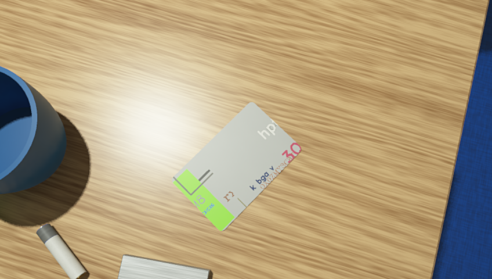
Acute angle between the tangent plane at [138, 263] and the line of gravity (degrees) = 90
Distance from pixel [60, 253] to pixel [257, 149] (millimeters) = 156
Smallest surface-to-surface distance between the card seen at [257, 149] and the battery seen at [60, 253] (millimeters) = 84
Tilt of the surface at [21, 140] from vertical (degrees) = 90
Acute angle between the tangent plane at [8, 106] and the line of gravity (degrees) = 17
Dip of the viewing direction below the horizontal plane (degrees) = 77
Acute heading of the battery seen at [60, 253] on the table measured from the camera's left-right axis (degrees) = 48
